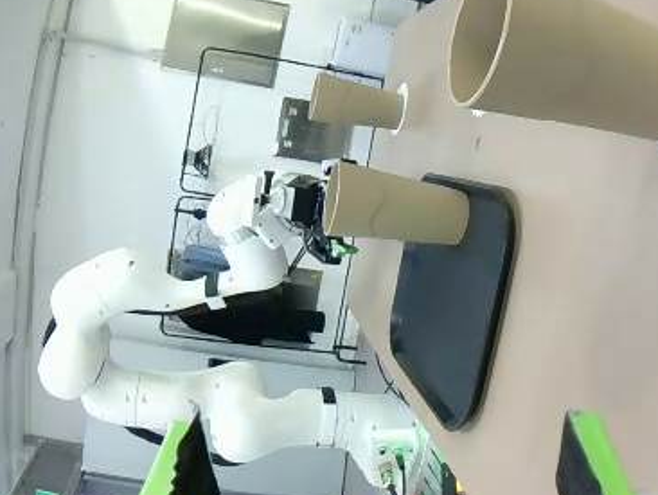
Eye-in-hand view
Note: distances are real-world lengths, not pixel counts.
Measure how far the spot at (272, 155) and the spot at (355, 22) are from each other. Reply in plain English.
Around 1.23 m, point to point.
Find the depth of the spot at (403, 130). Reply in plain English.
About 1.11 m.
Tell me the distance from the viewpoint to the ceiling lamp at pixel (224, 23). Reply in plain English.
I don't see the ceiling lamp anywhere in the frame.
